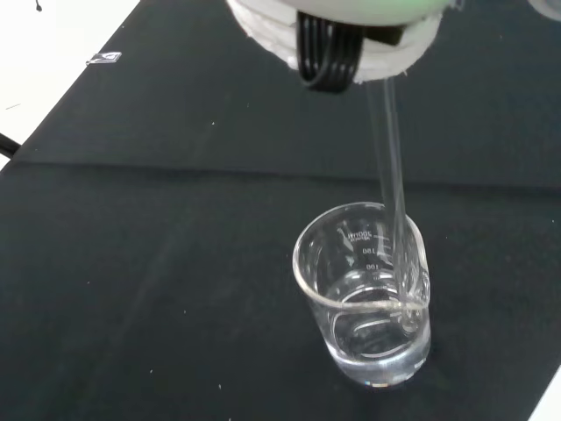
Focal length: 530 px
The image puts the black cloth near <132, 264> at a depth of 43.9 cm.
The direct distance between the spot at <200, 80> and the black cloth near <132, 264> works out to 24.7 cm.
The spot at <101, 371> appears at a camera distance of 38.0 cm.
